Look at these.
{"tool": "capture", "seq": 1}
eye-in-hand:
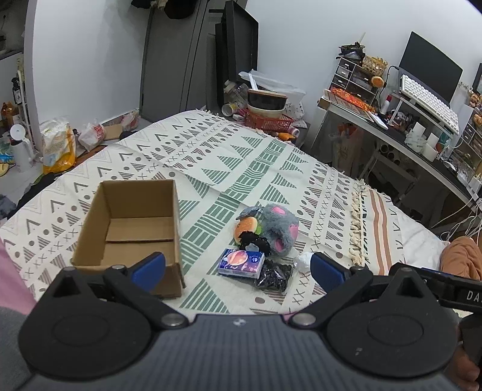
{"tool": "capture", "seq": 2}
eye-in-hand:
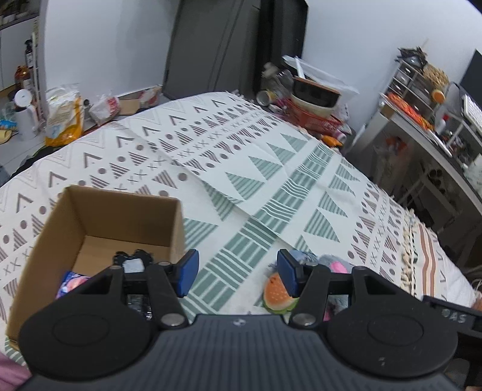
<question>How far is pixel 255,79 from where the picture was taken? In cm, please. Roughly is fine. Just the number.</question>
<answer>78</answer>
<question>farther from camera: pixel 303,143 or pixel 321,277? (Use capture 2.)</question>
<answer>pixel 303,143</answer>
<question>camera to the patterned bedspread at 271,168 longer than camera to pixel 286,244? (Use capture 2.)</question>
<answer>yes</answer>
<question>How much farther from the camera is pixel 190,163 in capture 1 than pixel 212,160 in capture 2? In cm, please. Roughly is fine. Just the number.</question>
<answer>17</answer>
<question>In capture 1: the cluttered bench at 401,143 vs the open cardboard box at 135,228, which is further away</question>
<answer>cluttered bench</answer>
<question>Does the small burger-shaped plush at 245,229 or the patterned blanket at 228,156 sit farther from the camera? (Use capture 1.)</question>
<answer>patterned blanket</answer>
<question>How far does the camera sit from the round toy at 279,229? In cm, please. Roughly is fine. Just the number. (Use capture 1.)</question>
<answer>41</answer>
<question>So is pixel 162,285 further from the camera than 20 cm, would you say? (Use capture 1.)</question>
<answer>yes</answer>
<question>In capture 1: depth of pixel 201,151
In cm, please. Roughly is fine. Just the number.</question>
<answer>68</answer>
